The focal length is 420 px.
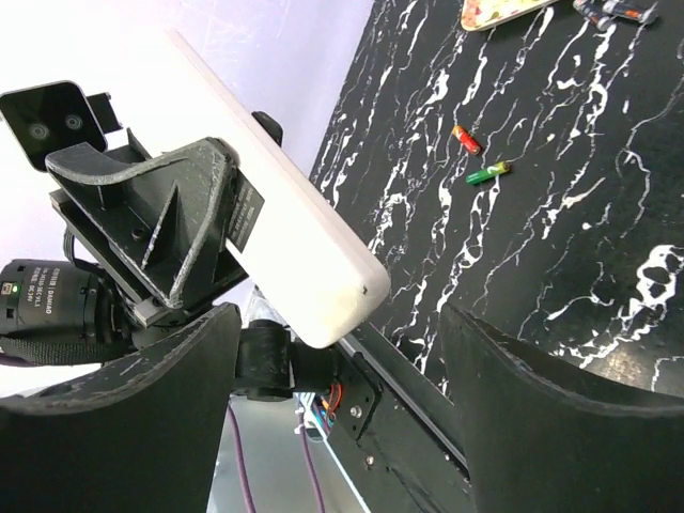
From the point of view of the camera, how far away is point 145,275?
183mm

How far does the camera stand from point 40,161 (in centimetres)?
22.1

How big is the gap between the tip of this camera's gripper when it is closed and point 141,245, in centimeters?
10.4

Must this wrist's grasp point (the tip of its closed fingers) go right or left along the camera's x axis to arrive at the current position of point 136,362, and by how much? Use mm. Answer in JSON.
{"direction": "left", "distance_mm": 45}

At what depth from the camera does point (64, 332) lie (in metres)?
0.248

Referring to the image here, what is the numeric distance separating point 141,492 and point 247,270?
0.333ft

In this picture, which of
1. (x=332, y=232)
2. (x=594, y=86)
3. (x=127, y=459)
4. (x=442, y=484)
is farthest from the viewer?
(x=442, y=484)

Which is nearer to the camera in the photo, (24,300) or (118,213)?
(118,213)

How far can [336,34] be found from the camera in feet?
2.201

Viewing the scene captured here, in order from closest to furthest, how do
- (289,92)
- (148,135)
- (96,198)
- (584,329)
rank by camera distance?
(148,135) < (96,198) < (584,329) < (289,92)

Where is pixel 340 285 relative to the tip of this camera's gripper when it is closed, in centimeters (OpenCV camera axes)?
(0.0, -1.1, -1.2)

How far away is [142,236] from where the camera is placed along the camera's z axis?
7.51 inches

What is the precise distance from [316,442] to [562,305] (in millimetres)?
371

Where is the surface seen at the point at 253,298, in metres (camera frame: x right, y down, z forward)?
(-0.176, 0.072, 0.800)

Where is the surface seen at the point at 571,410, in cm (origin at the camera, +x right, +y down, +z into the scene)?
(3.5, 2.3, 6.4)

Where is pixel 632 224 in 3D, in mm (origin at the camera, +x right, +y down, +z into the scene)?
(207, -26, 300)

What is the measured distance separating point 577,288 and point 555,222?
0.192 ft

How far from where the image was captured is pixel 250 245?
0.161m

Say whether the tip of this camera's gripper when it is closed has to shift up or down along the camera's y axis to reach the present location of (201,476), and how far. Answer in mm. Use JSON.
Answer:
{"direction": "down", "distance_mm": 37}

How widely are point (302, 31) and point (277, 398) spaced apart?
54.2cm

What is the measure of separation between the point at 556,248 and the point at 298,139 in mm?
489

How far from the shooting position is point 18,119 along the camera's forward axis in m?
0.212

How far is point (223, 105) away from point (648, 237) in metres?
0.296

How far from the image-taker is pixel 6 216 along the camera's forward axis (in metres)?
0.584

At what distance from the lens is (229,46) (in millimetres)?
611

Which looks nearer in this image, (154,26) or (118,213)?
(118,213)

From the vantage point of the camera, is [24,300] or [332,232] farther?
[24,300]
